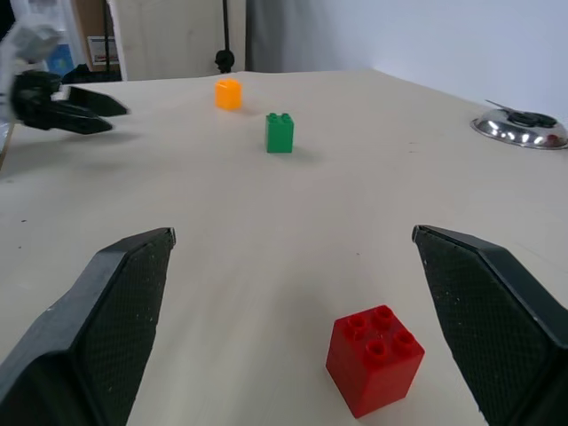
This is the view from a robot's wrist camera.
Prompt: Distance of point (337,235) from the lens? A rough figure will do.
Response: I'd estimate 28cm.

Prompt: Looking at this photo, what's the depth of point (508,411)? A rough figure will do.
Response: Point (508,411) sits about 6cm away.

Prompt: Not the pixel distance, the real one: how far is point (522,274) from point (340,238)? A rough figure will do.
Response: Somewhere around 21cm.

Prompt: Does point (481,291) fall at a range of less than 10cm from the camera?
Response: yep

Prompt: Depth comparison between point (522,274) and point (322,231): which is farther?
Response: Point (322,231) lies farther out.

Prompt: i need the depth for point (340,238)
A rough figure will do.
Response: I'd say 28cm.

